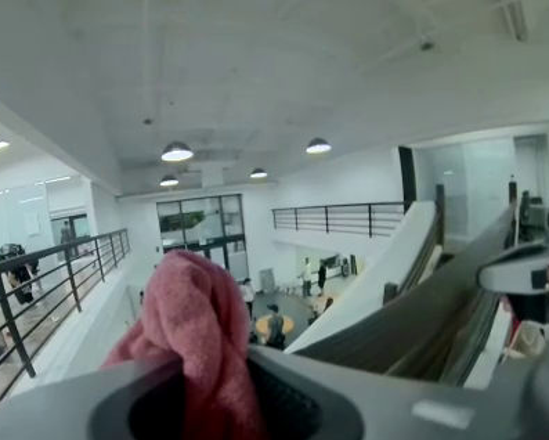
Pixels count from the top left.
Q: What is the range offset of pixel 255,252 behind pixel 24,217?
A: It's 6.42 m farther away.
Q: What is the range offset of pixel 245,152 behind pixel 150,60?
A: It's 4.89 m farther away.
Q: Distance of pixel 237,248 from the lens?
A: It's roughly 8.45 m from the lens.
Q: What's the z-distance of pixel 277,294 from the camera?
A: It's about 8.69 m away.
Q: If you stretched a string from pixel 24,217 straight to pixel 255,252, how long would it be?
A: I get 7.77 m.
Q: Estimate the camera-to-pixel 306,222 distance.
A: About 7.19 m.
